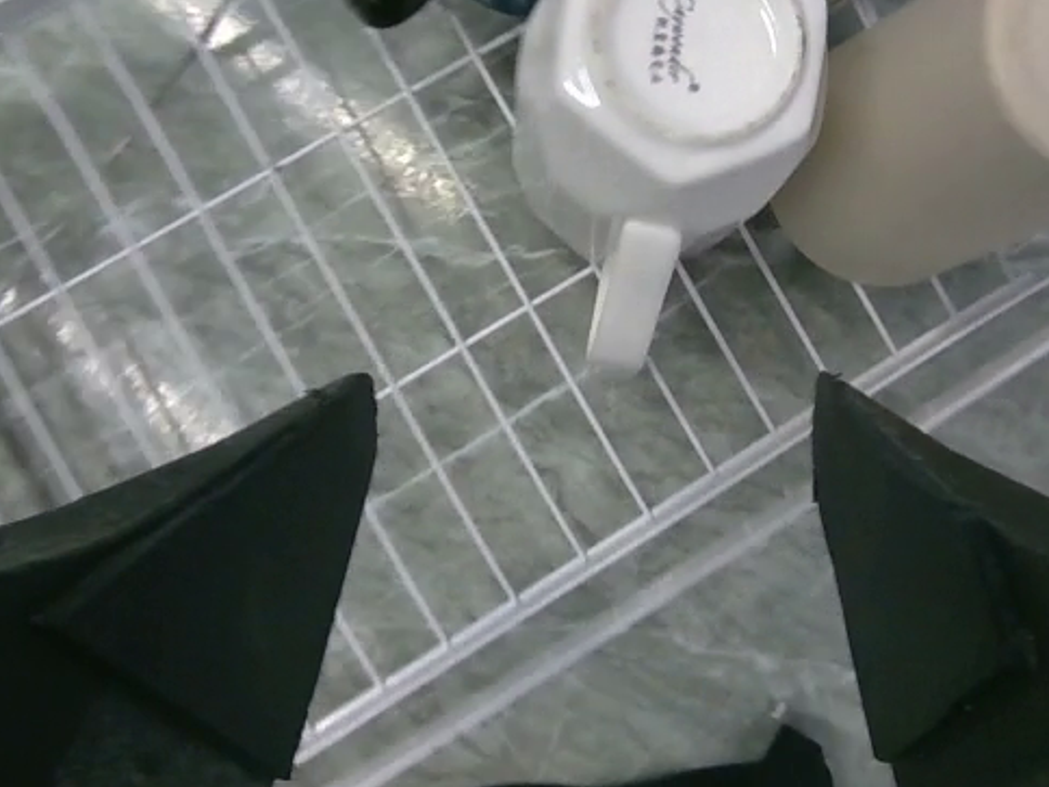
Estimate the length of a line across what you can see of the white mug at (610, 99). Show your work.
Physical size ≈ 7.0 cm
Endpoints: (525, 33), (754, 211)
Apparent size = sqrt((754 - 525)^2 + (211 - 33)^2) = 290 px
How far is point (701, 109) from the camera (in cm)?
18.2
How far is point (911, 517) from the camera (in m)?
0.096
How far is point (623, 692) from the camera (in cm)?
33.0
